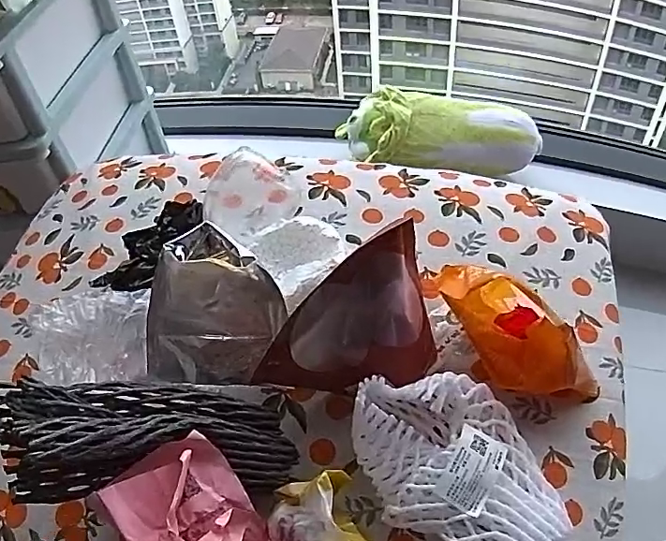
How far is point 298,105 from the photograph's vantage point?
1372 millimetres

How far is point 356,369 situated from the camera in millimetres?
417

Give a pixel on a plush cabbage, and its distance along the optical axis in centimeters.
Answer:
(438, 129), 115.0 centimeters

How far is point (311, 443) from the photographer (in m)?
0.432

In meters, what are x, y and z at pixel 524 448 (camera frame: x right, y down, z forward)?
(0.143, 0.127, 0.395)

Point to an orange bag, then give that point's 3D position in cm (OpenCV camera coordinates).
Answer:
(518, 330), at (14.6, 4.3, 43.6)

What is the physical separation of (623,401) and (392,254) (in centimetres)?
24.1

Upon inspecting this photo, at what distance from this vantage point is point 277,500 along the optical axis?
388mm

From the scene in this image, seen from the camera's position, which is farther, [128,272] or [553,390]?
[128,272]

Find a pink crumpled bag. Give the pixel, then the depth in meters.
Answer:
[196,527], 0.335 meters

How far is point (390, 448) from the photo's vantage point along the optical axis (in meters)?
0.371

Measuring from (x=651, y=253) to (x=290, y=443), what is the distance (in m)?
1.201

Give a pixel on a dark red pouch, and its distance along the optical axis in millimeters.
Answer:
[359, 321], 408 millimeters

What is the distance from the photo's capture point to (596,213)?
595 mm

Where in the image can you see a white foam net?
(457, 475)

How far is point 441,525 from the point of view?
0.357 metres

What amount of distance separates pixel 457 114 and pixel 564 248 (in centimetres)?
68.4

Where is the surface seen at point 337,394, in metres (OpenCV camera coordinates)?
(0.004, 0.099, 0.457)

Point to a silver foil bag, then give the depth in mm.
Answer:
[210,316], 438 mm

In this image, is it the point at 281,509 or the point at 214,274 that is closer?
the point at 281,509

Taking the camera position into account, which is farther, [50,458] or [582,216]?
[582,216]

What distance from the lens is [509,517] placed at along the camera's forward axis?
356 mm

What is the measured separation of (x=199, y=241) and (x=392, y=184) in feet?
0.803
